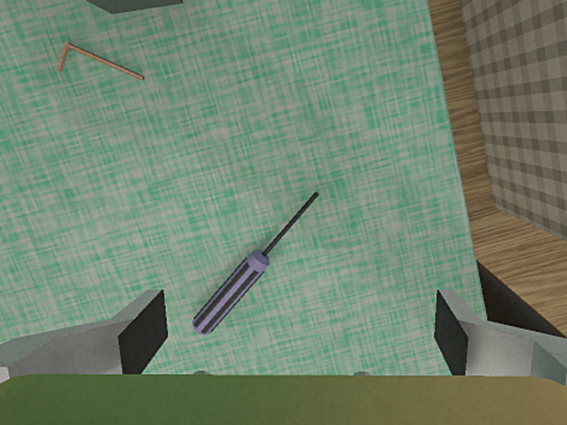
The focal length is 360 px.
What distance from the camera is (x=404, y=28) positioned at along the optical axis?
22.5 centimetres

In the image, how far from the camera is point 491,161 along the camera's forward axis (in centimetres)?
92.2

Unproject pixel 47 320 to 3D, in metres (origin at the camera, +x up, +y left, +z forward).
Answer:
(-0.080, 0.173, 0.299)

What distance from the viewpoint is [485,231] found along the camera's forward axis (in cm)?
100.2

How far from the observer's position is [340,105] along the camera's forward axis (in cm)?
24.1

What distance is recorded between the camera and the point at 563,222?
68.2cm

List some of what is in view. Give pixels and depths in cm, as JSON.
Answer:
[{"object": "screwdriver", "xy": [239, 283], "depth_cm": 26.3}, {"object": "hex key", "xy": [96, 58], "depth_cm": 24.4}]

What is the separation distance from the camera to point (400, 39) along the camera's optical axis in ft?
0.74

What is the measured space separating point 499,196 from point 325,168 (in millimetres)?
881

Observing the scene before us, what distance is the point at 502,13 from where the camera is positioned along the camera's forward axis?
69.0 centimetres

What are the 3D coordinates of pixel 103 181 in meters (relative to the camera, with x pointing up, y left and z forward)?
(0.022, 0.123, 0.268)

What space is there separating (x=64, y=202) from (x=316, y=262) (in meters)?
0.18

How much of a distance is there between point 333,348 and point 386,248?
0.09 metres

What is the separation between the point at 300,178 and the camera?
0.840ft
